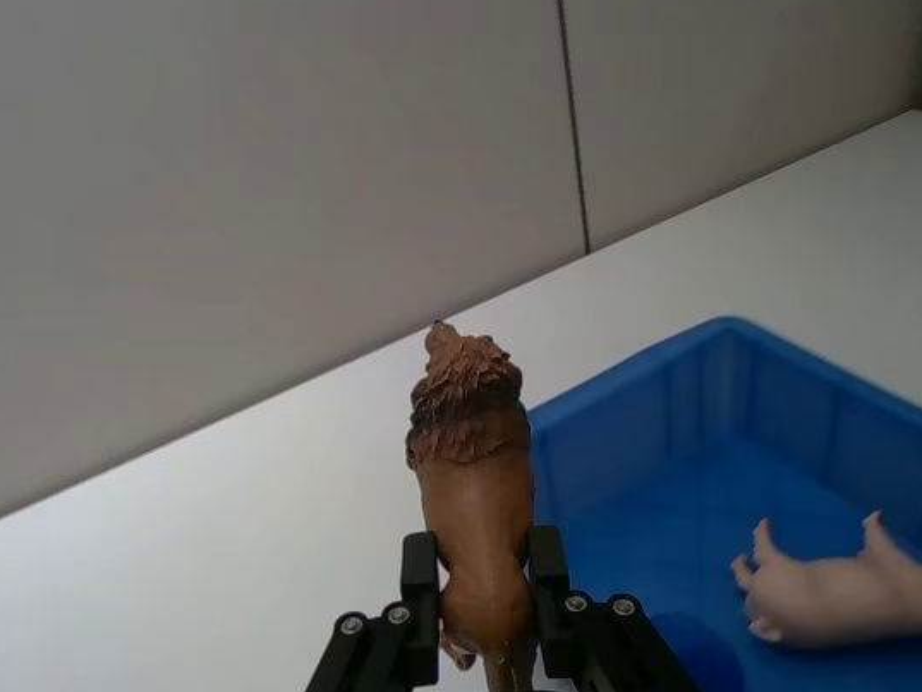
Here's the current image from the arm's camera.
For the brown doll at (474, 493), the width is 0.029m.
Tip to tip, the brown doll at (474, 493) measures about 0.081m.
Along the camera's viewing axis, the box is 0.334m out.
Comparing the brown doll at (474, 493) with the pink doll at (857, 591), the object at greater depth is the pink doll.
